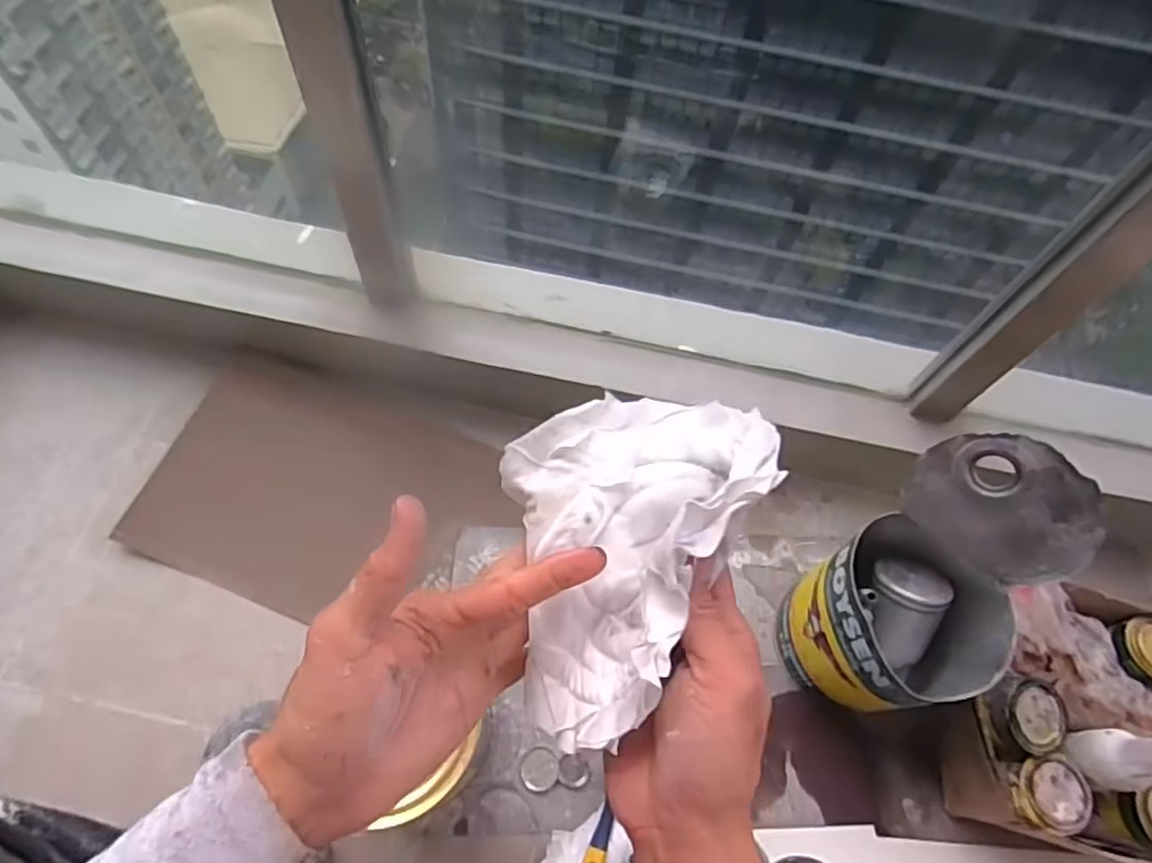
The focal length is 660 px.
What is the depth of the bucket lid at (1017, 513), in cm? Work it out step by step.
Endpoints: (901, 508), (1103, 508)
Physical size ≈ 18.6 cm
Apparent size = 1103 - 901 = 202 px
Depth = focal length · physical size / apparent size = 660 · 18.6 / 202 = 60.8 cm
